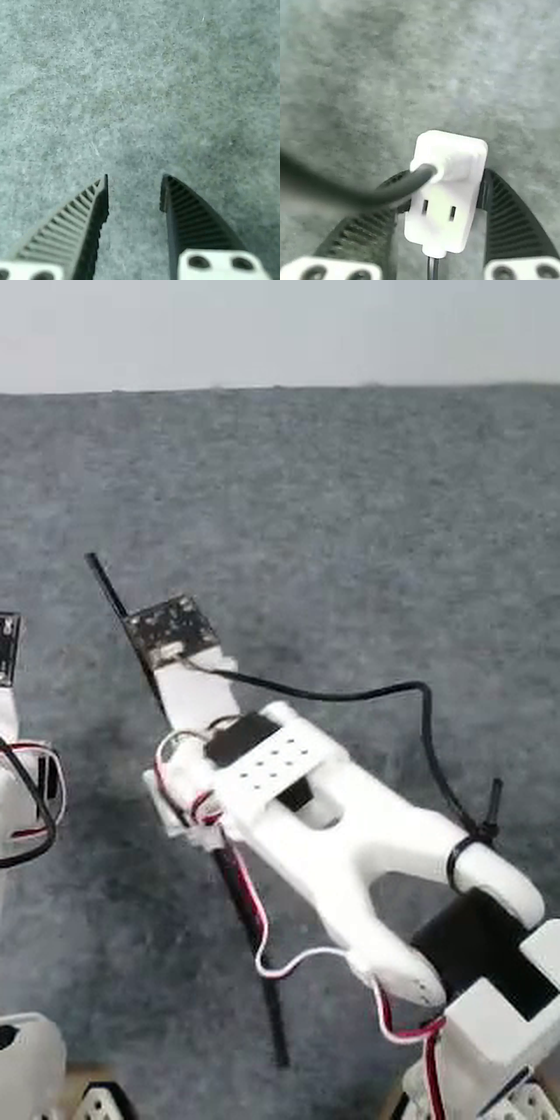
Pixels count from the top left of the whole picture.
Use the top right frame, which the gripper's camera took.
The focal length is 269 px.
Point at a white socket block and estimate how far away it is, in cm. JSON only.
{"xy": [448, 155], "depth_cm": 10.8}
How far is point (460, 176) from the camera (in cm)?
11.2
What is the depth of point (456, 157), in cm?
10.9
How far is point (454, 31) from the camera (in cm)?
12.2
